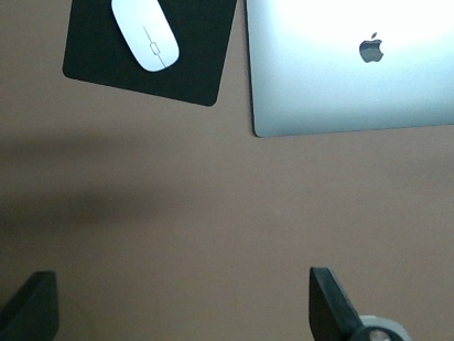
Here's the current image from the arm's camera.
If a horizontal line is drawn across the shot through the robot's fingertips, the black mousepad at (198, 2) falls above it.
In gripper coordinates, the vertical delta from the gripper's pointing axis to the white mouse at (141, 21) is 6 inches up.
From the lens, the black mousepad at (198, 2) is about 21 inches away.
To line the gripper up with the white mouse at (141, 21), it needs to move 3 inches left.
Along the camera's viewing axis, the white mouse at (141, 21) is 21 inches out.
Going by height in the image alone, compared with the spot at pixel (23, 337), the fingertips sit higher.
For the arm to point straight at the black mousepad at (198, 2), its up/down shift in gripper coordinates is 7 inches up.
